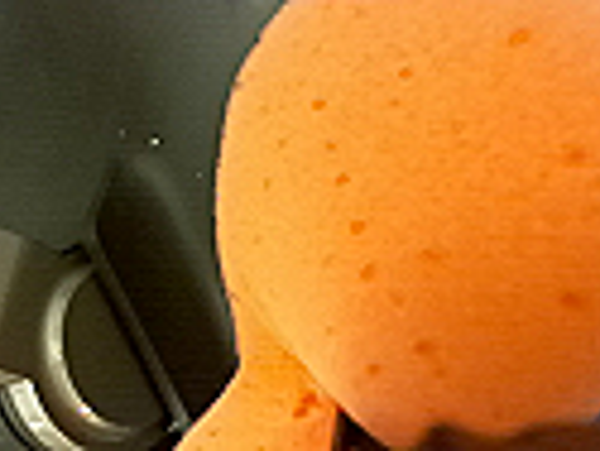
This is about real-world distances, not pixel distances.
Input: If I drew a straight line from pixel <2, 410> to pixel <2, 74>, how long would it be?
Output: 29.3 cm
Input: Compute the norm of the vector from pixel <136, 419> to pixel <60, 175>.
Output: 21.7 cm
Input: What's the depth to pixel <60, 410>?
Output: 21.4 cm
